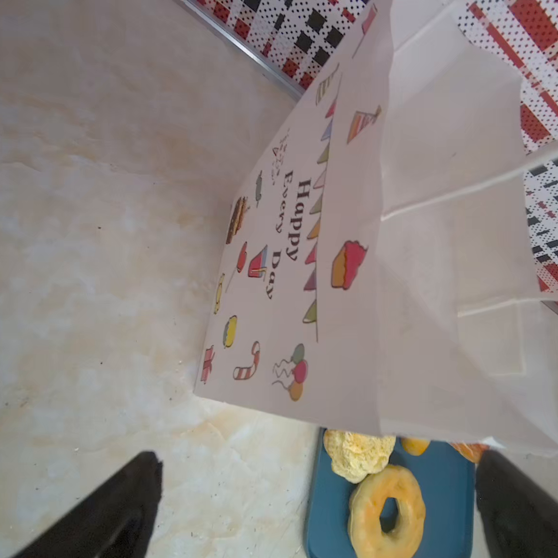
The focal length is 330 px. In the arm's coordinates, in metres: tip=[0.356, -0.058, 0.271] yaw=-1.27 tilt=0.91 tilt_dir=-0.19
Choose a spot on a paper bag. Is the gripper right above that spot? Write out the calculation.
Paper bag: at (360, 272)
Spot straight below the gripper: (173, 420)
Error right in the picture ≈ 0.020 m
Error up in the picture ≈ 0.062 m
Picture right, in the arm's axes = (cos(yaw), sin(yaw)) = (cos(-1.27), sin(-1.27)) = (0.296, -0.955)
Picture up, in the arm's axes = (-sin(yaw), cos(yaw)) = (0.955, 0.296)
Move = error right * picture right + error up * picture up = 0.020 * (0.296, -0.955) + 0.062 * (0.955, 0.296) = (0.065, -0.001) m
Target = tip + move = (0.356, -0.058) + (0.065, -0.001) = (0.421, -0.059) m
Distance to move = sqrt(0.065^2 + (-0.001)^2) = 0.065 m
Lined up (within 0.02 m)? 0.065 >= 0.02, so no
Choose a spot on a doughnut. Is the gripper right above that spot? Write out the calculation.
Doughnut: at (383, 551)
Spot straight below the gripper: (173, 420)
Error right in the picture ≈ 0.227 m
Error up in the picture ≈ -0.134 m
Picture right, in the arm's axes = (cos(yaw), sin(yaw)) = (cos(-1.27), sin(-1.27)) = (0.296, -0.955)
Picture up, in the arm's axes = (-sin(yaw), cos(yaw)) = (0.955, 0.296)
Move = error right * picture right + error up * picture up = 0.227 * (0.296, -0.955) + (-0.134) * (0.955, 0.296) = (-0.061, -0.256) m
Target = tip + move = (0.356, -0.058) + (-0.061, -0.256) = (0.295, -0.314) m
Distance to move = sqrt((-0.061)^2 + (-0.256)^2) = 0.263 m
Lined up (within 0.02 m)? 0.263 >= 0.02, so no
